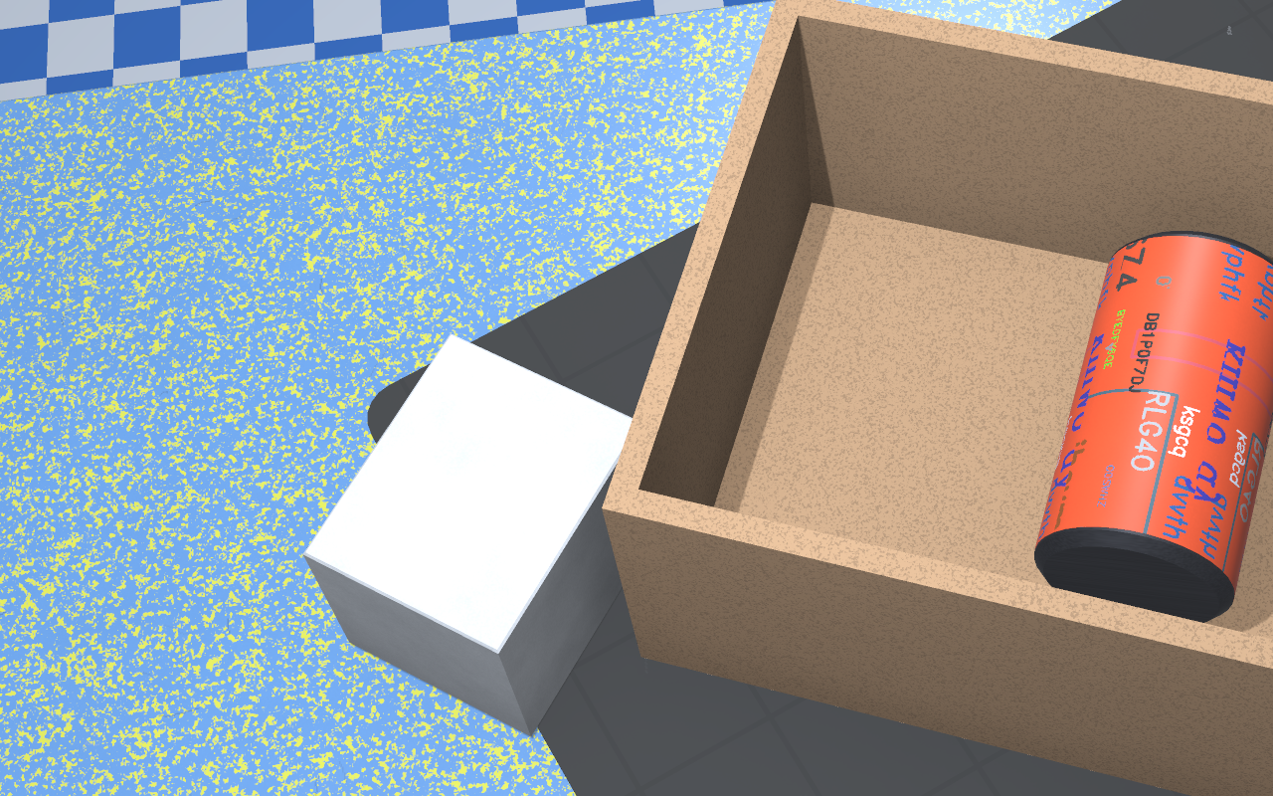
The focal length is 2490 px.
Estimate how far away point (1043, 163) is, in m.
0.869
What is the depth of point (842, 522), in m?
0.875
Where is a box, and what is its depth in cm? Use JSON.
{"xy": [478, 534], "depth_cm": 80.5}
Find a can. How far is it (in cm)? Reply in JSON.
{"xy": [1166, 429], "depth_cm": 80.7}
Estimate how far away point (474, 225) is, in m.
0.955
